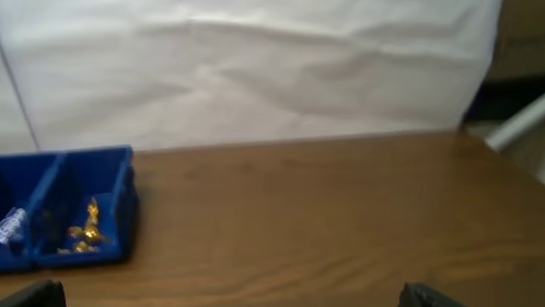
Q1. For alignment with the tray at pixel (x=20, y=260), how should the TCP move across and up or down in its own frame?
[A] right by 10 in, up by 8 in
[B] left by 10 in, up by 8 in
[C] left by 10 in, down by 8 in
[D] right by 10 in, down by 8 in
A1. C

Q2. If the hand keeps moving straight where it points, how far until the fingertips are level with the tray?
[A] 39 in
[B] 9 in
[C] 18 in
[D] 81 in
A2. B

